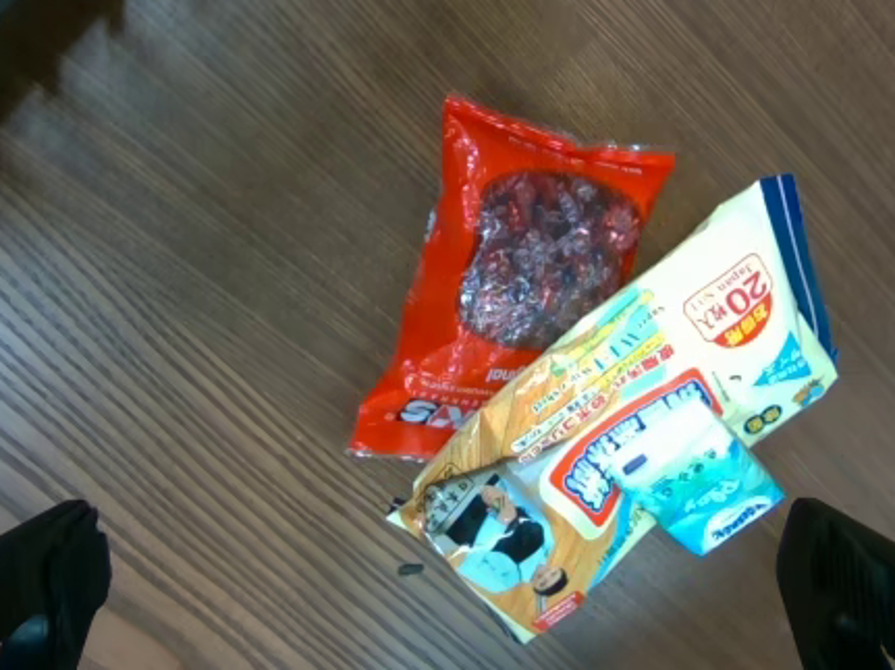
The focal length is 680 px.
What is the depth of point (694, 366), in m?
0.288
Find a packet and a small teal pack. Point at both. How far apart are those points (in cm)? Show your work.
Packet: at (707, 337), depth ≈ 28.4 cm
Small teal pack: at (688, 473), depth ≈ 29.5 cm
Difference in the image plane ≈ 6.1 cm
Depth difference = 29.5 - 28.4 = 1.1 cm
Total distance = √(difference in the image plane² + depth difference²) = √(6.1² + 1.1²) = 6.2 cm
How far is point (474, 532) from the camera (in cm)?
27.6
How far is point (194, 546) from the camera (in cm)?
31.2
